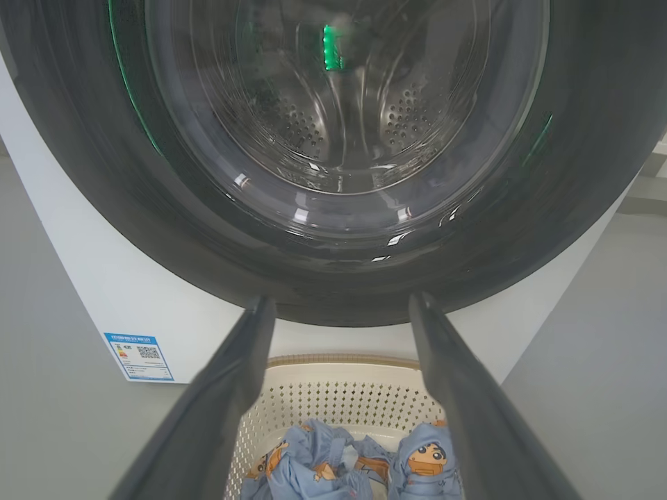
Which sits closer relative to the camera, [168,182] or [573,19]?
[573,19]

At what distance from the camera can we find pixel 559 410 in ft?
1.73

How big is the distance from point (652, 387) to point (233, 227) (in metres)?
0.75

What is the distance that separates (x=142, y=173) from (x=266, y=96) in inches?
4.98

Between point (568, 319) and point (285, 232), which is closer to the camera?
point (285, 232)

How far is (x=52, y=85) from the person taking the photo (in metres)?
0.24

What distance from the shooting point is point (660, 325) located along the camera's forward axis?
0.69 meters

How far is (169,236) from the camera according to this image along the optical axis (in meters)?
0.32

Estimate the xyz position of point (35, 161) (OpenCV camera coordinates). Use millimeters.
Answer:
(-264, -78, 307)

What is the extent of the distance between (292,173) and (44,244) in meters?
0.69

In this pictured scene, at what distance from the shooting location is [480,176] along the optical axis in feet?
1.01

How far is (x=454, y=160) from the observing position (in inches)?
12.72

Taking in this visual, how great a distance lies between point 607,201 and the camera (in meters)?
0.26

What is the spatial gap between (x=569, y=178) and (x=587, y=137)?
3.4cm

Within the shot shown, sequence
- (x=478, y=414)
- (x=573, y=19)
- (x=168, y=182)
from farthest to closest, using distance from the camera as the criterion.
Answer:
1. (x=168, y=182)
2. (x=573, y=19)
3. (x=478, y=414)

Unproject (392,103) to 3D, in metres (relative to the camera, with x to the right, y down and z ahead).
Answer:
(0.054, -0.136, 0.313)

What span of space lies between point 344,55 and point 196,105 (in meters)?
0.13

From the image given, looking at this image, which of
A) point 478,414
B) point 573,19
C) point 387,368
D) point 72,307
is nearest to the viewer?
point 478,414

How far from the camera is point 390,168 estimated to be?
1.137 ft

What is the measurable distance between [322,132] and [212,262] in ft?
0.54

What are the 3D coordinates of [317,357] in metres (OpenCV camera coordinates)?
(-0.020, 0.136, 0.442)

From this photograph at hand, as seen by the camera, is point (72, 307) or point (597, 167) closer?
point (597, 167)

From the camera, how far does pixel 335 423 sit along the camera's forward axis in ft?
1.60
